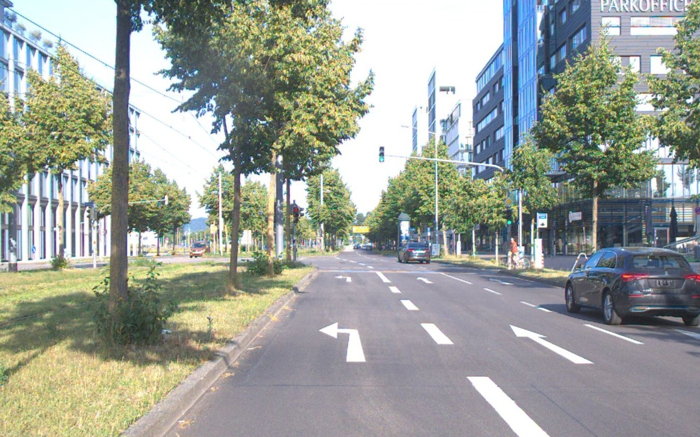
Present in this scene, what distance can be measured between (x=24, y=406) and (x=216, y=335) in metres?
4.58

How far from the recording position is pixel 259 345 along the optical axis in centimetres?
1171

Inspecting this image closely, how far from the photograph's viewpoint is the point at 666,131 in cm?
1935

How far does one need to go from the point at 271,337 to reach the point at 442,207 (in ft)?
205

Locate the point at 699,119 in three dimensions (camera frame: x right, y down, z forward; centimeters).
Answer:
(872, -235, 2046)

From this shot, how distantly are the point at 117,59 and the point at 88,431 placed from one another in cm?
586

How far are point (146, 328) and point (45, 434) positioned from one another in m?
4.46

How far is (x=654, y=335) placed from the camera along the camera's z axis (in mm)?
13740

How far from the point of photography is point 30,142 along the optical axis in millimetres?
39106

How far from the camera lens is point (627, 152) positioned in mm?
28910

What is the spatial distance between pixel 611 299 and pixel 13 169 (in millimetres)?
24276

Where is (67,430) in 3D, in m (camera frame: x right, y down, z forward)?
(-2.01, 1.44, 5.87)

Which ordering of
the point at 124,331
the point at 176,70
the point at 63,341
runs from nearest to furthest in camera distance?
the point at 124,331 < the point at 63,341 < the point at 176,70

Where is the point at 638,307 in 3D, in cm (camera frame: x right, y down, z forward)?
(516, 152, 1459)

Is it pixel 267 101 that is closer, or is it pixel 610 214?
pixel 267 101

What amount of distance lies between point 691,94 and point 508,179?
19469 millimetres

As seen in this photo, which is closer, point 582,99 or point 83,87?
point 582,99

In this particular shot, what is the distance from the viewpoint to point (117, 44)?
10414 millimetres

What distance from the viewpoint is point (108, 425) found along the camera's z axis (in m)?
5.92

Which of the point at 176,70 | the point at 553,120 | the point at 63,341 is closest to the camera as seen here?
the point at 63,341

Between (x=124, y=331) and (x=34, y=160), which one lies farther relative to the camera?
(x=34, y=160)

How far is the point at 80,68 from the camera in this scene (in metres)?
40.6

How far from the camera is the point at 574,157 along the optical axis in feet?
104
